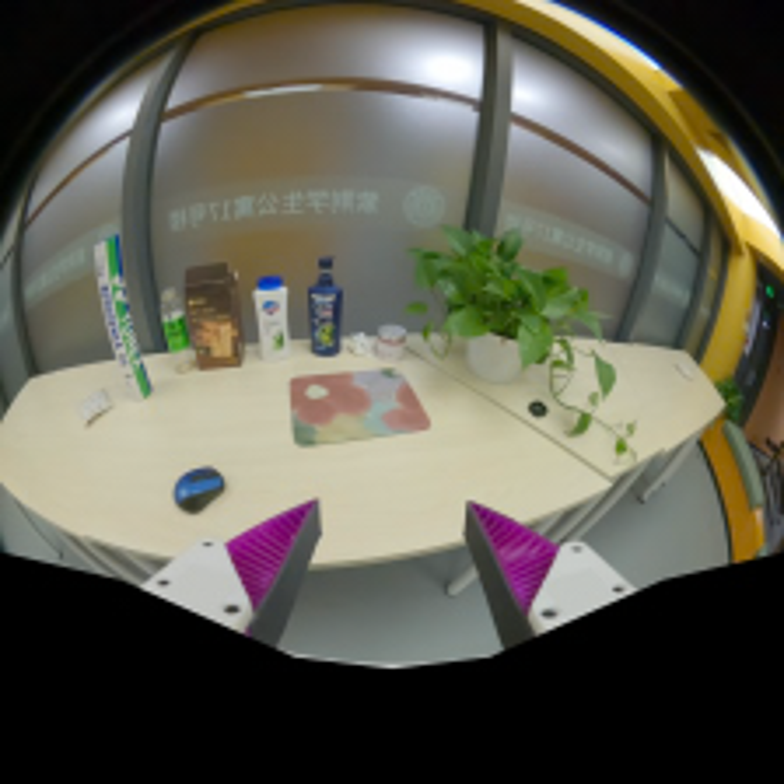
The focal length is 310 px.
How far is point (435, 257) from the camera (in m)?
0.69
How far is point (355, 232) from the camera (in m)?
0.75
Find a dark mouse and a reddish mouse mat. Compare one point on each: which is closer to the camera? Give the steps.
Dark mouse: pixel (201, 488), depth ≈ 36.9 cm
Reddish mouse mat: pixel (358, 407), depth ≈ 60.1 cm
Depths: 36.9 < 60.1
Answer: dark mouse
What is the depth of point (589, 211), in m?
0.80
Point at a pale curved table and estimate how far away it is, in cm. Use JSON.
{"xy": [369, 491], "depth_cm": 44.9}
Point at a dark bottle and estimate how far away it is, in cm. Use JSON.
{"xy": [327, 309], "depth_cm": 66.6}
